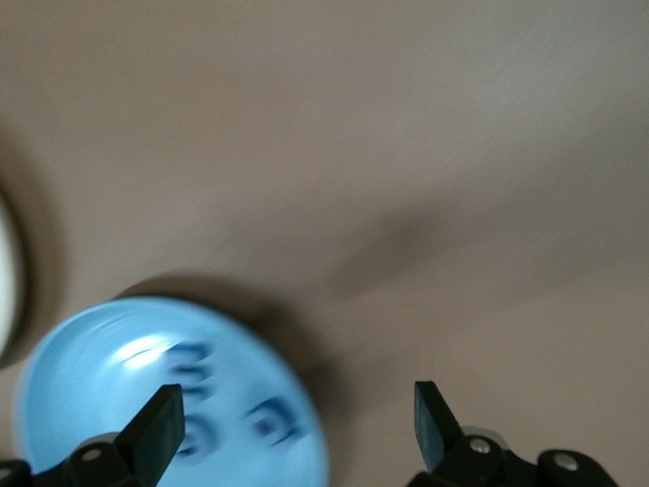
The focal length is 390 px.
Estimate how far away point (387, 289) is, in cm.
22.8
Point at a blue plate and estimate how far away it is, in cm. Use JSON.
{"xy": [254, 431], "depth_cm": 24.8}
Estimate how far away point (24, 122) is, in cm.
24.4
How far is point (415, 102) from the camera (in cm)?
20.6
